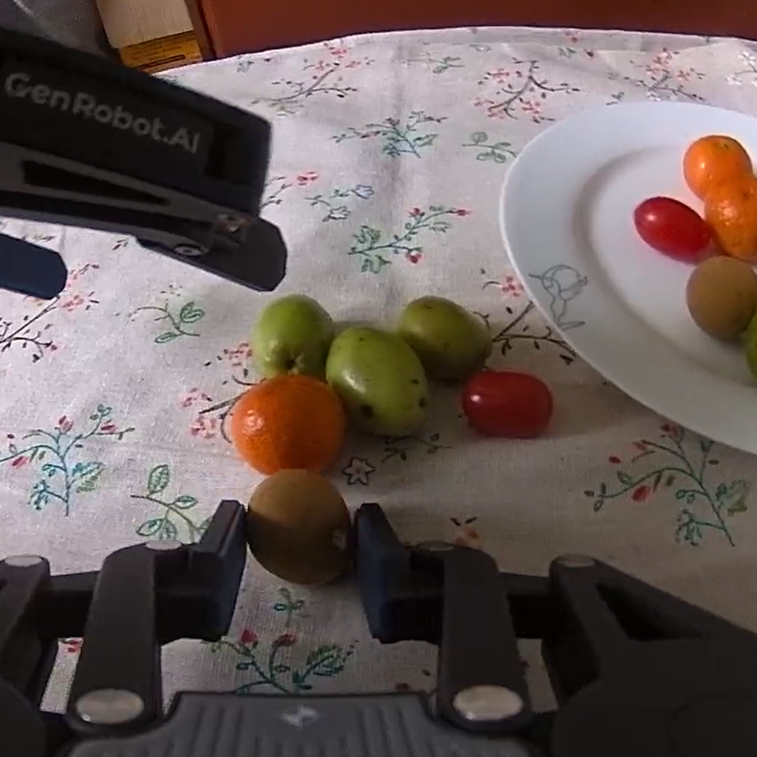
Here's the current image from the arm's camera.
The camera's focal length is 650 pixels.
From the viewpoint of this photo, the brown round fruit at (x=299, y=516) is 13 centimetres away.
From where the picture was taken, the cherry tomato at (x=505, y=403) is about 18 centimetres away.
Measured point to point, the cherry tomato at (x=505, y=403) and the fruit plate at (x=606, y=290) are 6 centimetres apart.
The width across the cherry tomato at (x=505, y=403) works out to 2 centimetres.
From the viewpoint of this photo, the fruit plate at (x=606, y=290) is 20 centimetres away.
